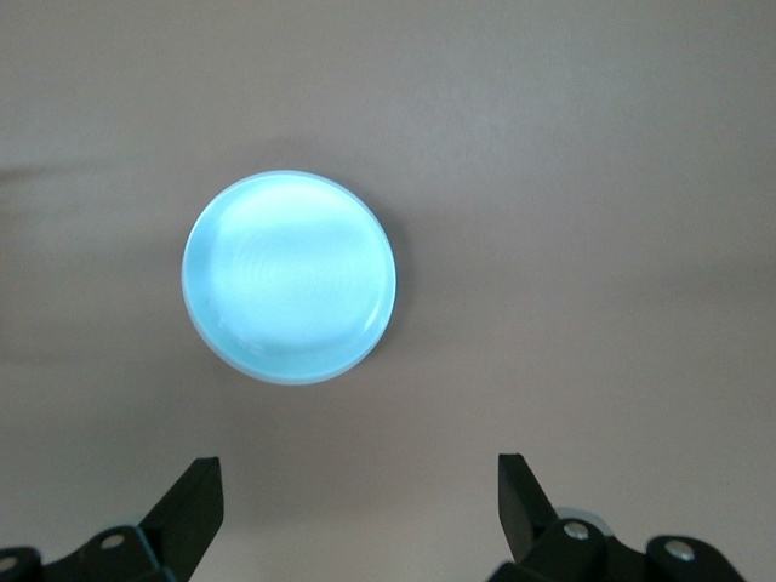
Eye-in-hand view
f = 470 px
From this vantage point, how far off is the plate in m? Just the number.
0.415
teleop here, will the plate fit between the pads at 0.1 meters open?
no
